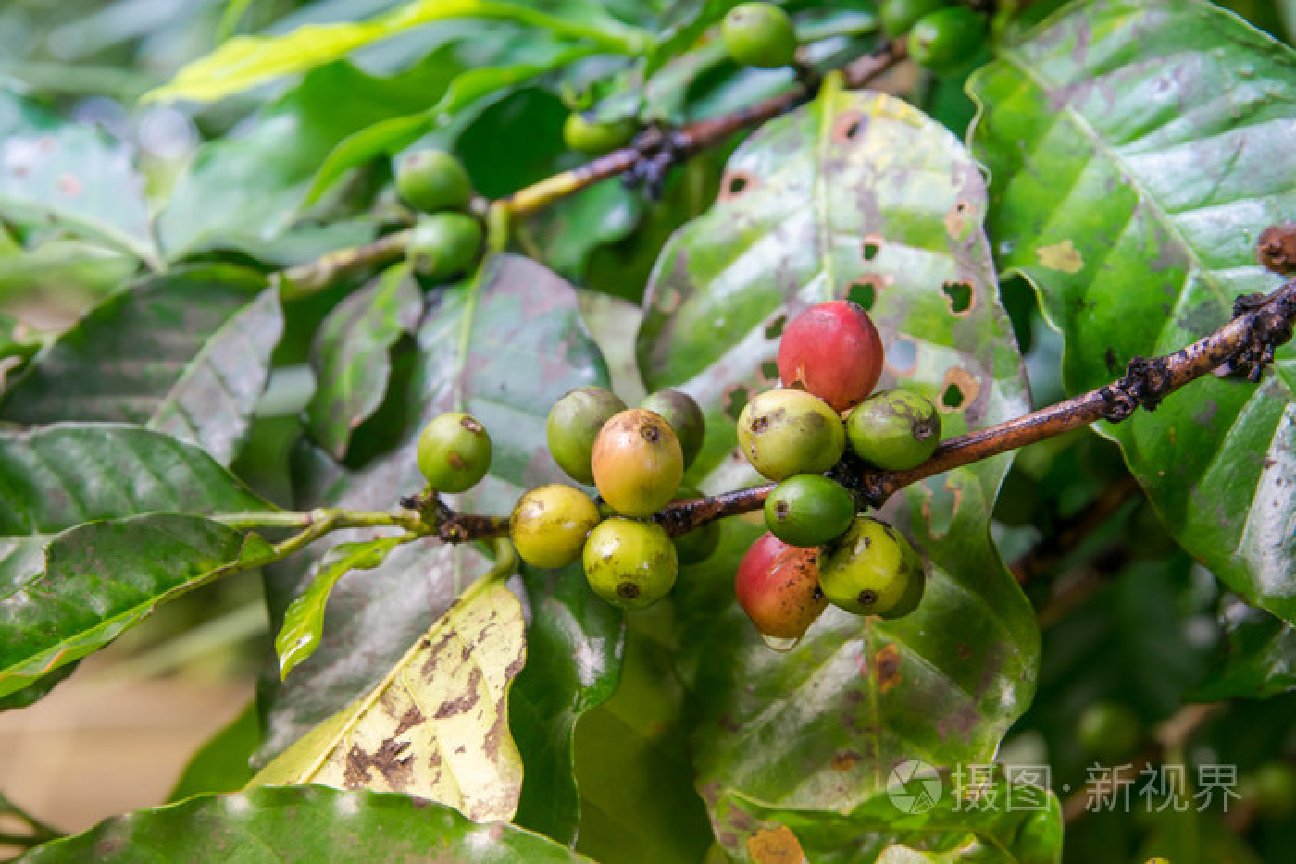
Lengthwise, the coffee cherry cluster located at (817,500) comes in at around 4.4 centimetres.
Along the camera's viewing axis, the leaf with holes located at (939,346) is 22.3 centimetres out.
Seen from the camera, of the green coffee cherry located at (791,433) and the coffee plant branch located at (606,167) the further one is the coffee plant branch.
